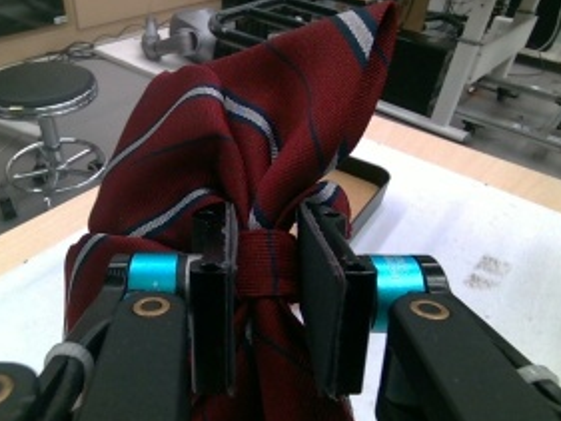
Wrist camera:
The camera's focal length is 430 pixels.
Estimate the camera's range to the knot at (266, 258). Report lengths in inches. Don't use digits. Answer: four inches
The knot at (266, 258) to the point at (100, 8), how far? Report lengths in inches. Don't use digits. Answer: one hundred sixteen inches
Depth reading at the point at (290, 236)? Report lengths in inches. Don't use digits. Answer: four inches
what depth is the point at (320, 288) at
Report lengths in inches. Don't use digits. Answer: three inches
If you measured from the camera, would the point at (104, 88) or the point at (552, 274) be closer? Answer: the point at (552, 274)
